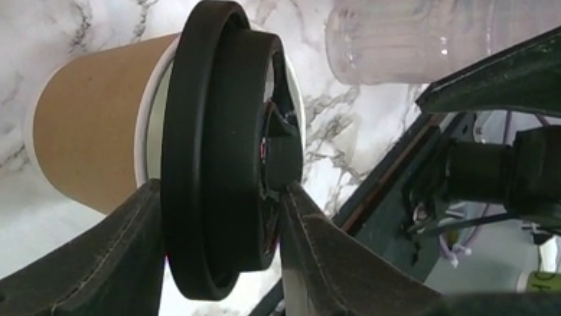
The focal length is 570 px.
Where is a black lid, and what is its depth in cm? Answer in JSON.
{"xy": [231, 127], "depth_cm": 13.7}
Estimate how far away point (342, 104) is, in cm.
43.9
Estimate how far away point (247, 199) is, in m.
0.137
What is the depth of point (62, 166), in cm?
21.5
